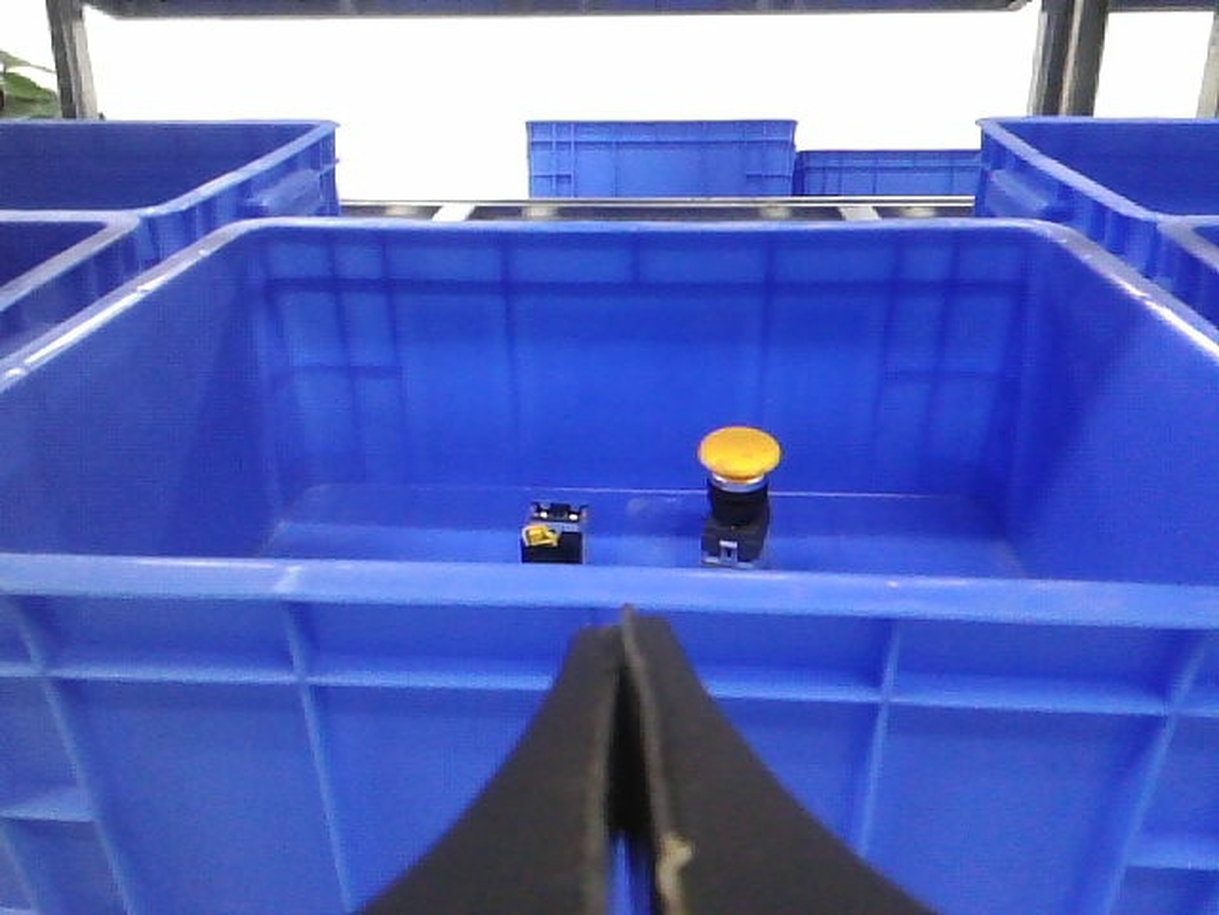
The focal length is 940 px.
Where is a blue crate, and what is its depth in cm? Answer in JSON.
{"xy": [578, 157], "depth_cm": 152.5}
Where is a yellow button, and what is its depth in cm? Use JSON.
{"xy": [738, 452], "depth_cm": 44.4}
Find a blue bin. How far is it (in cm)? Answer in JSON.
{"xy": [231, 176], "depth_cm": 61.4}
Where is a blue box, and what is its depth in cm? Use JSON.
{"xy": [827, 172], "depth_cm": 183.0}
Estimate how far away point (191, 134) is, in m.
0.811
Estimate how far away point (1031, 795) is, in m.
0.232
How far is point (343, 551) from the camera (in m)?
0.509
